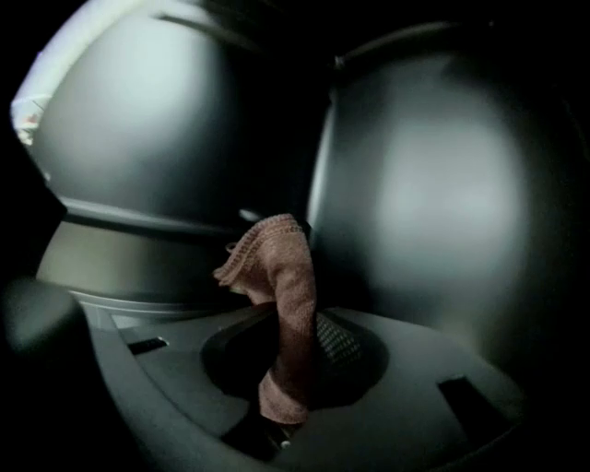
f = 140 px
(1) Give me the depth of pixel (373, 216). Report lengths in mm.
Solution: 112 millimeters
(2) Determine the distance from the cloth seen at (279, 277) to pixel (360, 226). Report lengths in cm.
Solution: 8.4 centimeters
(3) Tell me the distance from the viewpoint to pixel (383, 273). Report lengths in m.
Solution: 0.100 meters
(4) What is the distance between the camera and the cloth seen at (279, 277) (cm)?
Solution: 9.6 centimeters
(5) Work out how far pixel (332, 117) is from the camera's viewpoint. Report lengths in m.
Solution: 0.155 meters
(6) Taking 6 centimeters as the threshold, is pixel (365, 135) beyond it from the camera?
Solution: yes
